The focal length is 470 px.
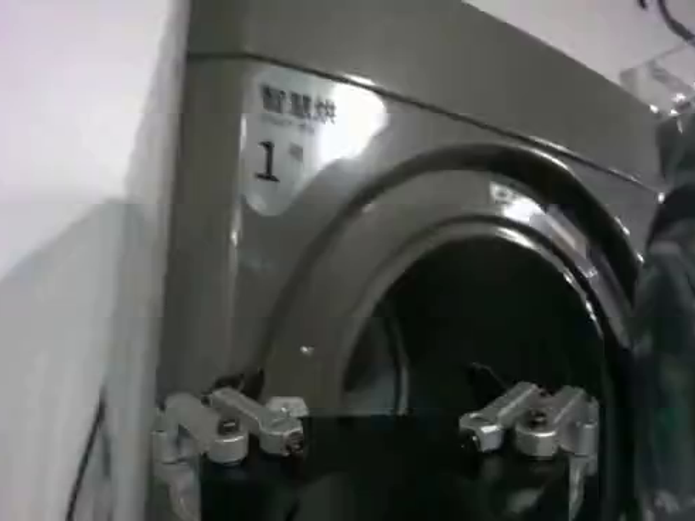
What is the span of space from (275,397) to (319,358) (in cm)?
4.4

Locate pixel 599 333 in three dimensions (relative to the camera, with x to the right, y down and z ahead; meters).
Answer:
(0.299, 0.087, 0.550)

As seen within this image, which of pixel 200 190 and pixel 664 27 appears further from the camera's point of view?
pixel 664 27

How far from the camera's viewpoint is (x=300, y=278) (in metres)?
0.35

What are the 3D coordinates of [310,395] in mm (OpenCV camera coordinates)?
(-28, 102, 350)

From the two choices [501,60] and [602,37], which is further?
[602,37]

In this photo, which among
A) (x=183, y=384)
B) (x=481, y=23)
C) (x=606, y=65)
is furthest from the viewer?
(x=606, y=65)

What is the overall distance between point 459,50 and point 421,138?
0.381ft

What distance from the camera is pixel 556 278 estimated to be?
0.54m

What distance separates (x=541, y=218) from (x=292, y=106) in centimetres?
30.5

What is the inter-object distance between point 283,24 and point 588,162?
388mm

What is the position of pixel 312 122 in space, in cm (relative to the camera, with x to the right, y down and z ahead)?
(-2.8, -10.9, 37.1)

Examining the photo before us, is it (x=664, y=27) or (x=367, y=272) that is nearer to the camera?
(x=367, y=272)

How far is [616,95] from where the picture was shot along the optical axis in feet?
2.03

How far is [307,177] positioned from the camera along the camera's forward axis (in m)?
0.36

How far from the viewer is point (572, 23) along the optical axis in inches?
88.10

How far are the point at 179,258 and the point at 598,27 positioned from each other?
2.73m

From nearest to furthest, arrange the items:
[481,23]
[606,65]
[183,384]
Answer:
[183,384] → [481,23] → [606,65]

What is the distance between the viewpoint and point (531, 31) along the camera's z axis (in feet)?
6.74

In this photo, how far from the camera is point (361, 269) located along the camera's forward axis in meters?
0.38

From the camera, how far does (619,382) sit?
55.0cm

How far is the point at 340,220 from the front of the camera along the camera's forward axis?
0.37m

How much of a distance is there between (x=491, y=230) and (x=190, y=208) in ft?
0.98
